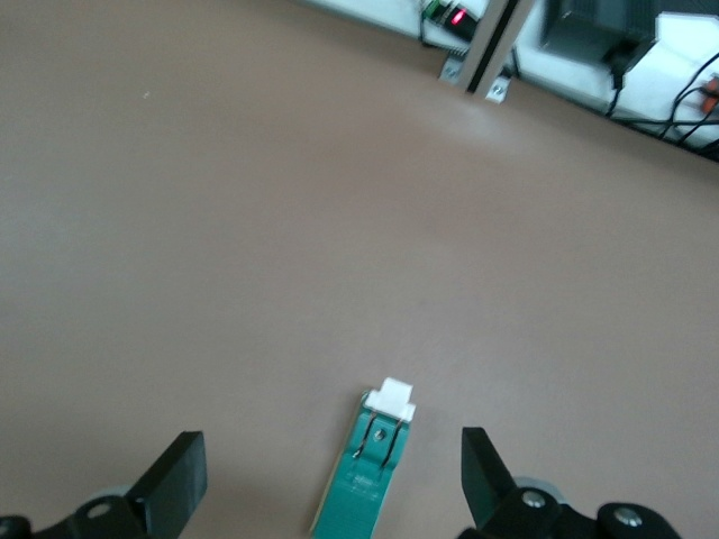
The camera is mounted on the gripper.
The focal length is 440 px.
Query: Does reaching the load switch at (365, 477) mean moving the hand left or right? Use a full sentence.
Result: Aligning the TCP with the load switch at (365, 477) requires a shift to the right.
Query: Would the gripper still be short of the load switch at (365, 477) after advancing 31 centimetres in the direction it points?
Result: no
